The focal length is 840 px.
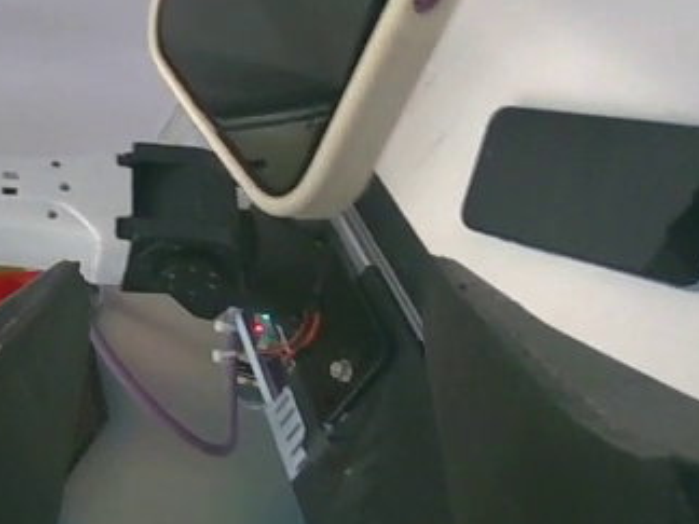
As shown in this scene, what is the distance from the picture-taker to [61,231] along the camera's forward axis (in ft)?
1.441

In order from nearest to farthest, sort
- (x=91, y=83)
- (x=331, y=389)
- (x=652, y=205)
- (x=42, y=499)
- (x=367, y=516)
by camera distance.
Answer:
1. (x=42, y=499)
2. (x=652, y=205)
3. (x=367, y=516)
4. (x=331, y=389)
5. (x=91, y=83)

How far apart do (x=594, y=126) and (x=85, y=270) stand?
27.7 cm

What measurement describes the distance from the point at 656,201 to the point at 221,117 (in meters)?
0.280

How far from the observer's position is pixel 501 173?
45.8cm

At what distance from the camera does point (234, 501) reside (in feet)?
1.898

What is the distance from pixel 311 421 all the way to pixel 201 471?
0.425 feet

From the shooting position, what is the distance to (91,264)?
453mm

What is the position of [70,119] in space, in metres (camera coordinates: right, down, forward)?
(-0.269, -0.137, 0.781)

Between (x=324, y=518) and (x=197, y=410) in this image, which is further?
(x=197, y=410)

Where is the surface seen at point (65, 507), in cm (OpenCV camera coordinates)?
(-26.1, 22.6, 77.3)

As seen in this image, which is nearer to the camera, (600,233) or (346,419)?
(600,233)

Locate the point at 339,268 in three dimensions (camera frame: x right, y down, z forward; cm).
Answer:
(-0.7, 0.3, 54.0)

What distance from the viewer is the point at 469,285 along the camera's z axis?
0.428 ft

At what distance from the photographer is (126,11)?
0.725 m

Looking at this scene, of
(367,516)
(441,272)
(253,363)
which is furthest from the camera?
(253,363)

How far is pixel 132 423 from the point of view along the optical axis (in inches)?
28.22

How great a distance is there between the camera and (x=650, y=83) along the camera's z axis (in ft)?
1.343

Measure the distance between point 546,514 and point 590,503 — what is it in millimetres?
12

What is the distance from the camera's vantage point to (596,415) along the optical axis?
85mm

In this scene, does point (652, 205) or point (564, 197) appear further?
point (564, 197)

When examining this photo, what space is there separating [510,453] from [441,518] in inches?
14.07

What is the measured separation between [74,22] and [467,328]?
68.7cm
